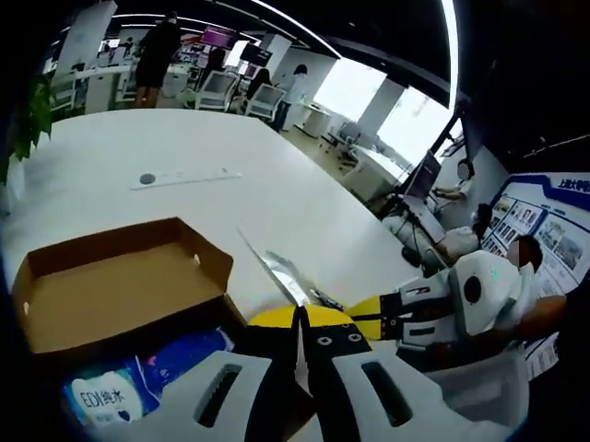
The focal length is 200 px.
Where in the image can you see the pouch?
(281, 272)

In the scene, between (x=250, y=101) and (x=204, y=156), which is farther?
(x=250, y=101)

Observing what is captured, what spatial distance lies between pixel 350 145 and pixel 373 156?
6.928 feet

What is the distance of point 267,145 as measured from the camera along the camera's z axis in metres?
0.765

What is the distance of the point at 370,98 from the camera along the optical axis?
13.683 feet

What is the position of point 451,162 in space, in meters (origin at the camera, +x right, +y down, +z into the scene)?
(2.446, -0.937, 2.397)

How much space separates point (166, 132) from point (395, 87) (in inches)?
208.52

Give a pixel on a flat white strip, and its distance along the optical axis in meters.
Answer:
[184,177], 0.395 meters

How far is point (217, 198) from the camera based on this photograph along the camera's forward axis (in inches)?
15.75

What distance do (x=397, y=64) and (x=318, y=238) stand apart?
4.861 meters

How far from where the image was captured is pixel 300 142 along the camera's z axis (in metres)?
3.893

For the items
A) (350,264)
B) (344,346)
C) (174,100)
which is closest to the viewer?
(344,346)

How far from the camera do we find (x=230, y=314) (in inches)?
6.52

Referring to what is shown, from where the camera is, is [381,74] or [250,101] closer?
[250,101]

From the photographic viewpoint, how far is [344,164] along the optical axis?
13.339ft

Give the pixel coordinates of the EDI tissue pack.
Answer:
[111,396]

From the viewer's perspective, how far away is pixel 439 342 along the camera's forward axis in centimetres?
12.1

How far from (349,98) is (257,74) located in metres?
3.055

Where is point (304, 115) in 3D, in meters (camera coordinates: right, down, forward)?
(0.080, -2.696, 4.546)

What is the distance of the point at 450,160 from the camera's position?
94.64 inches
